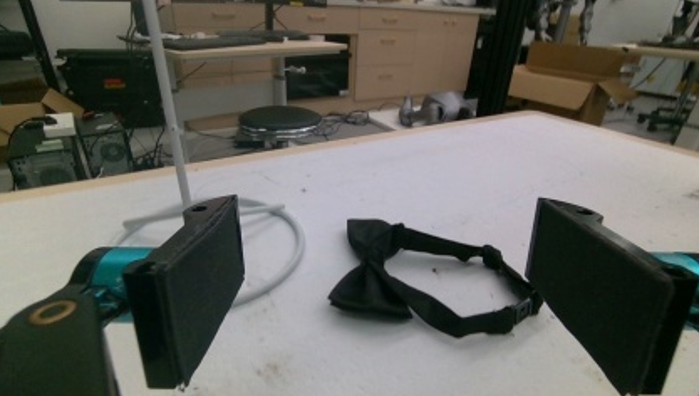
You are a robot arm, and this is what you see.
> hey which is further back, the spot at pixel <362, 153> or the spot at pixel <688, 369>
spot at pixel <362, 153>
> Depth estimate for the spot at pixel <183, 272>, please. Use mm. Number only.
67
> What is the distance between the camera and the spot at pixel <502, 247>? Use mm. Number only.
282
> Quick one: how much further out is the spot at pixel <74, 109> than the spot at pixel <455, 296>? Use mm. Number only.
1857
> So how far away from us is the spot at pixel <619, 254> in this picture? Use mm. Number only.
68
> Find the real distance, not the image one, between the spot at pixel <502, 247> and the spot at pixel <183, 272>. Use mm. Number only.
263
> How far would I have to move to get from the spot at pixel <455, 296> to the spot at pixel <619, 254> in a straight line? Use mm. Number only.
172
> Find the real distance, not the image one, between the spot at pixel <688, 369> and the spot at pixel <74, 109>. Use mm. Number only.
2664
